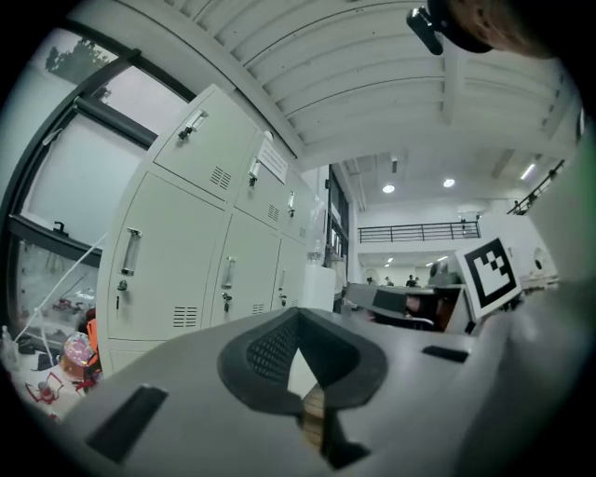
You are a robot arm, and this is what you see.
the surface at 380,327 vs the surface at 385,155 closest: The surface at 380,327.
camera-to-surface at 334,191 distance: 474 centimeters.
the surface at 215,155 or the surface at 416,326 in front: The surface at 416,326.
Distance (the surface at 334,191, the surface at 215,155): 481 centimeters.
d(the surface at 380,327, the surface at 385,155): 589 centimeters.
